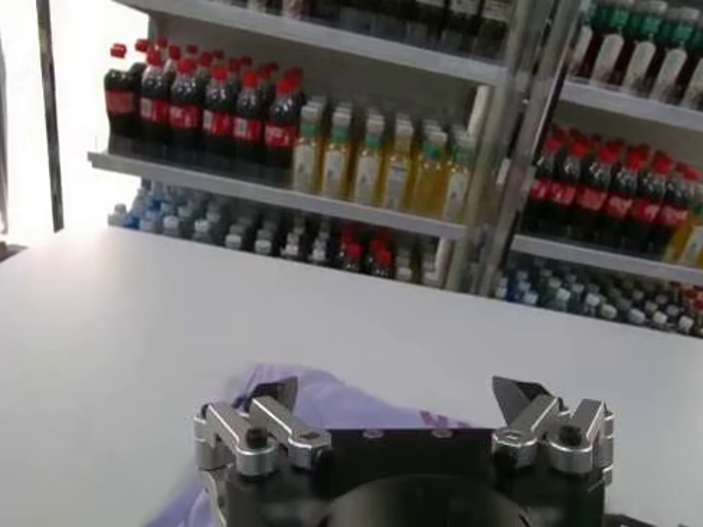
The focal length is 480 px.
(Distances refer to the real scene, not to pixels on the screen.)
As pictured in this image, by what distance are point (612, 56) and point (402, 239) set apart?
0.680 m

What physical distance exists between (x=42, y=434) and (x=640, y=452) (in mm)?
474

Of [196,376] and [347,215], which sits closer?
[196,376]

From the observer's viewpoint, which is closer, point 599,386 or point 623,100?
point 599,386

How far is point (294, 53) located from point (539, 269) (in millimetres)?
907

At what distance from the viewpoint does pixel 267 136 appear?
1.088 meters

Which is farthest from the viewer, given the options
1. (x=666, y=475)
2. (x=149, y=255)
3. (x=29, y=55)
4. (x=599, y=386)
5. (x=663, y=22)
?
(x=29, y=55)

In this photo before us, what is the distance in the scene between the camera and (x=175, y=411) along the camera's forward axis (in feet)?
1.183

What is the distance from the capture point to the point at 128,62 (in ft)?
3.649

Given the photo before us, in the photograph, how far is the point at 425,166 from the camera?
110.4 centimetres

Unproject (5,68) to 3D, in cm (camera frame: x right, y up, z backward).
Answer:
(-119.0, 67.0, -167.6)

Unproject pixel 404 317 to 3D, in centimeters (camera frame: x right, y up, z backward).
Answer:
(6.0, -6.2, -54.1)

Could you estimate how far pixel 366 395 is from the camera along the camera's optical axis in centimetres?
38.5

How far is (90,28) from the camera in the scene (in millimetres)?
1564

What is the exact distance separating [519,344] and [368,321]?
0.175 m

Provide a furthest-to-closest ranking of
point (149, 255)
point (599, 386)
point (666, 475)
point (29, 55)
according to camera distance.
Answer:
1. point (29, 55)
2. point (149, 255)
3. point (599, 386)
4. point (666, 475)

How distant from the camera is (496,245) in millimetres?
1029

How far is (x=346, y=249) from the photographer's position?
3.912 feet

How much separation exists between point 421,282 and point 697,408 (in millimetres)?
758

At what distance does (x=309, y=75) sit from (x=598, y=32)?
0.732 m

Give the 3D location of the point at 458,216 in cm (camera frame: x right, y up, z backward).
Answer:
(25.7, 11.1, -112.9)

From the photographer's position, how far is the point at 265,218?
4.459ft
